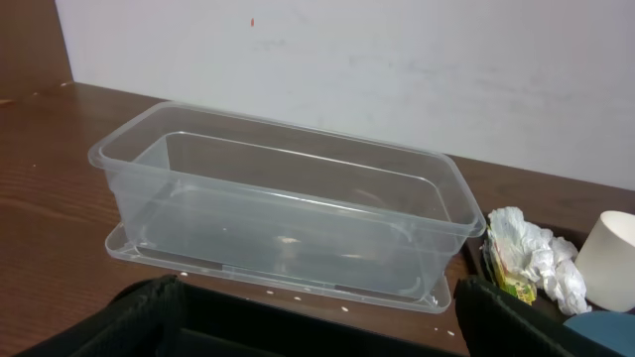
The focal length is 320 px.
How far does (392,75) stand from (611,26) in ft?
1.11

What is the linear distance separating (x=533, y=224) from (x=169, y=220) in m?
0.42

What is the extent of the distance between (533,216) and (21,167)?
2.237 ft

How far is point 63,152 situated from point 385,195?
0.43 m

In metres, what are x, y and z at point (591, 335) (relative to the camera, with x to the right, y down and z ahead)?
(0.215, 0.124, 0.252)

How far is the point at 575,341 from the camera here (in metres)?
0.06

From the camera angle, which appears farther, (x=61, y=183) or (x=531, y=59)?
(x=531, y=59)

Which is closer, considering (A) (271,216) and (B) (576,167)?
(A) (271,216)

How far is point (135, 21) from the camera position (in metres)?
0.57

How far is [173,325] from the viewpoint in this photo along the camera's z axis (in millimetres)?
91

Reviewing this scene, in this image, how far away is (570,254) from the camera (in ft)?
1.18

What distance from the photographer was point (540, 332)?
0.212 ft

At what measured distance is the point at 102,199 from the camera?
1.177ft

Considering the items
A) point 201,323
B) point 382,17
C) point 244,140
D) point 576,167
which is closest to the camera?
point 201,323

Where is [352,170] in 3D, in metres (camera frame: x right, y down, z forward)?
(0.038, -0.011, 0.373)

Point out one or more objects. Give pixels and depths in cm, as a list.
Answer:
- back wall [397, 59]: 55.6 cm

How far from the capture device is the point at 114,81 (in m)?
0.64

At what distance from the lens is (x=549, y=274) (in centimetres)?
32.4
